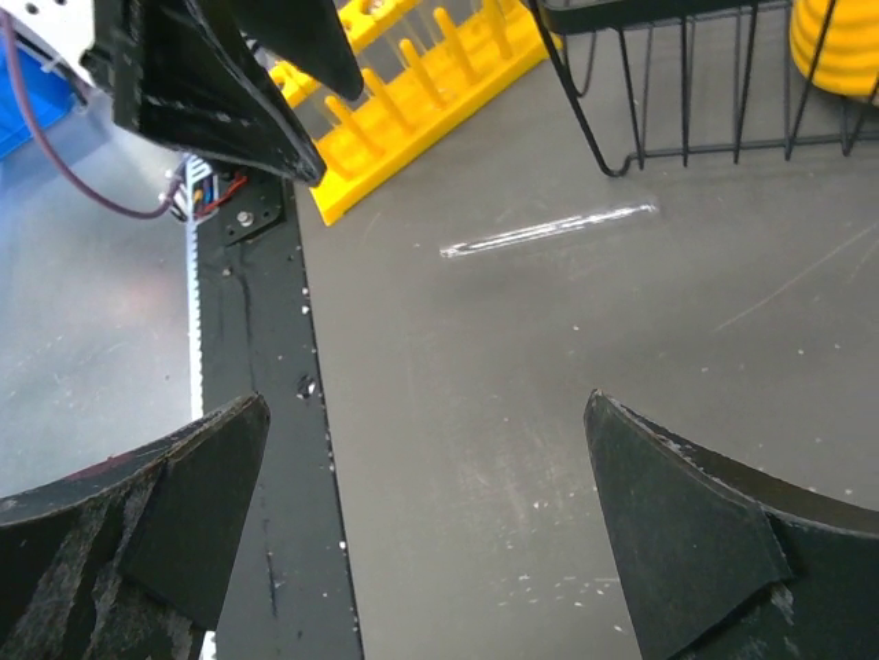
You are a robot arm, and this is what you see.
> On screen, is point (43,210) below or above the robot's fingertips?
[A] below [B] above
B
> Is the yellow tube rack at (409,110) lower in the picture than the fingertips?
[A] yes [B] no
B
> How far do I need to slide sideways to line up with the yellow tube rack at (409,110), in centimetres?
left 1.9 cm
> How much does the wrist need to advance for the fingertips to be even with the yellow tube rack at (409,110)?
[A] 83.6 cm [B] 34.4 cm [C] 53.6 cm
B
